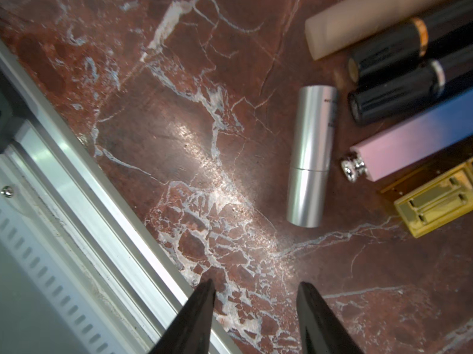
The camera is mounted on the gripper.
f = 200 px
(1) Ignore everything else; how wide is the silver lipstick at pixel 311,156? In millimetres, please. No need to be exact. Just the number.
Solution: 22
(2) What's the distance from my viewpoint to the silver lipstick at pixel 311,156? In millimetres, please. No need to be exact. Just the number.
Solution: 114
